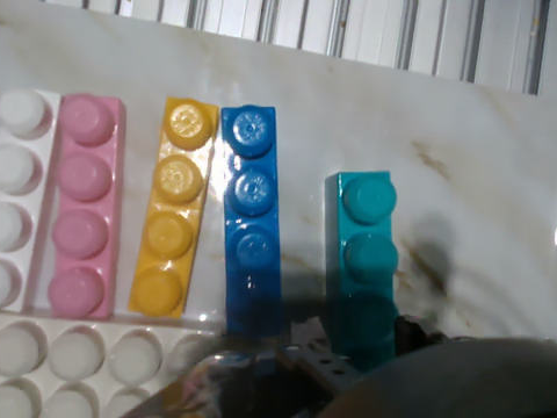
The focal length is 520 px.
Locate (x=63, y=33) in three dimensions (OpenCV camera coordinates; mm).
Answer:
(-133, -108, 324)

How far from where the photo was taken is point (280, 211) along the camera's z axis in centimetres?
33.4

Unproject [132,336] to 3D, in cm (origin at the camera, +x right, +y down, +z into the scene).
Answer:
(-8.0, 7.0, 28.8)

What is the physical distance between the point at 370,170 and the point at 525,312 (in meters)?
0.14

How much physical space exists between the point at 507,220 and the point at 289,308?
0.15 m

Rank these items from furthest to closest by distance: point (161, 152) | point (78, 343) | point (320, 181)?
point (320, 181), point (161, 152), point (78, 343)

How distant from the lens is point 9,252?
29.5cm

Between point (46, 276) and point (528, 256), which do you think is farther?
point (528, 256)

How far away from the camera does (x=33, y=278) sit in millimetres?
303

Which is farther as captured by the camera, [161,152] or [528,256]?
[528,256]

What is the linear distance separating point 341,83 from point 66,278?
0.20 m

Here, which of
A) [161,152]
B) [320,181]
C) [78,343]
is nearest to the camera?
[78,343]

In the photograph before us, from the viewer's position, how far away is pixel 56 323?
0.965 ft

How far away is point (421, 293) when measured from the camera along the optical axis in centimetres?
34.1

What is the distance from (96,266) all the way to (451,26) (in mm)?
273

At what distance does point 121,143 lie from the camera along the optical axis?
31.5 cm

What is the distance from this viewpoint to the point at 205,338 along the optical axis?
0.30 metres

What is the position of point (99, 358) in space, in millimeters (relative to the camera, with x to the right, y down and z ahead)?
(-98, 82, 287)

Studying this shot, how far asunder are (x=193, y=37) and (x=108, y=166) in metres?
0.10

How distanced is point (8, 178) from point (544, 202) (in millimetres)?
329

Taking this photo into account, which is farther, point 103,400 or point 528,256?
point 528,256

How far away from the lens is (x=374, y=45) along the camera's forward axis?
1.140 feet

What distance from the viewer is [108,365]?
0.29 m
